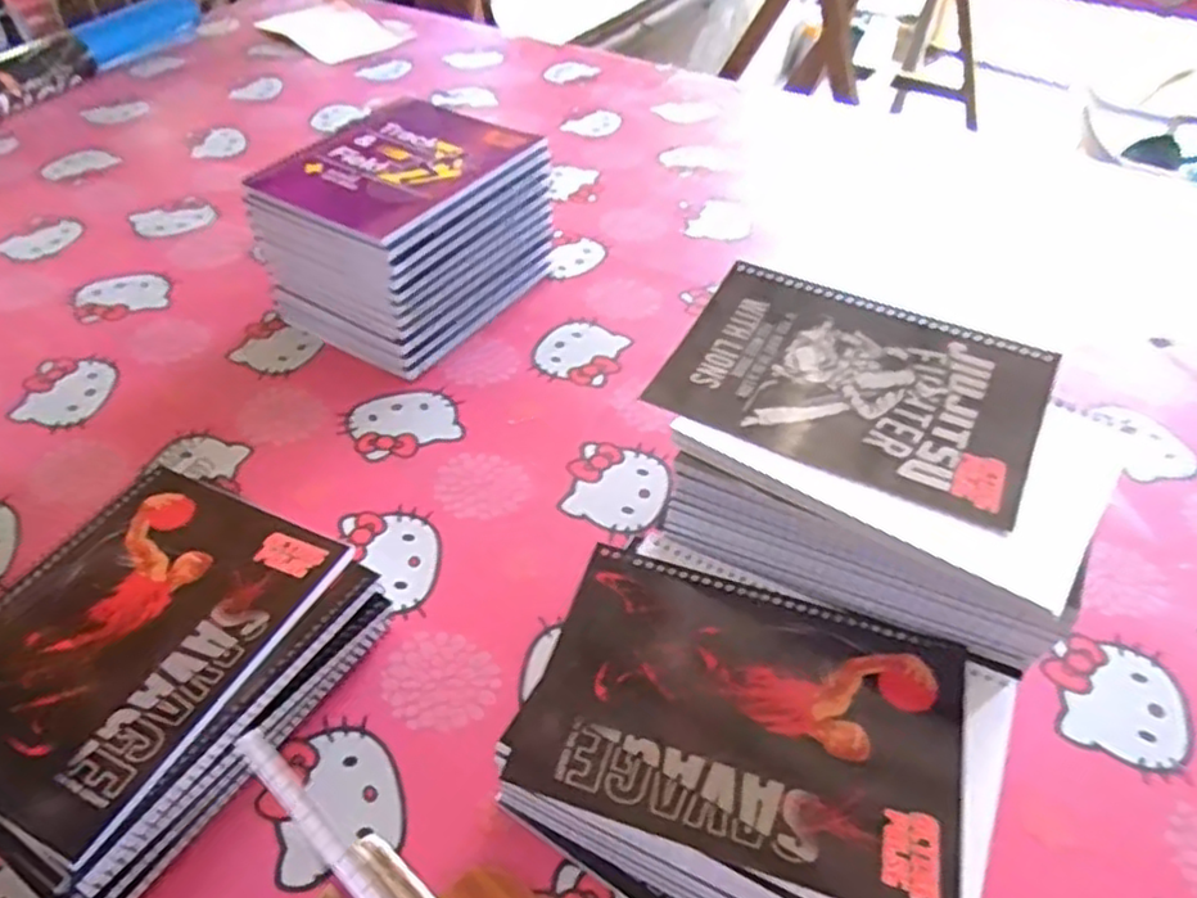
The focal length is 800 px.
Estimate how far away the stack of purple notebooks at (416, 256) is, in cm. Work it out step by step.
Endpoints: (249, 227), (552, 227)
Real size ≈ 25.5 cm
Size in pixels = 552 − 249 = 303 px
Depth = focal length × real size / size in pixels = 800 × 25.5 / 303 = 67.3 cm
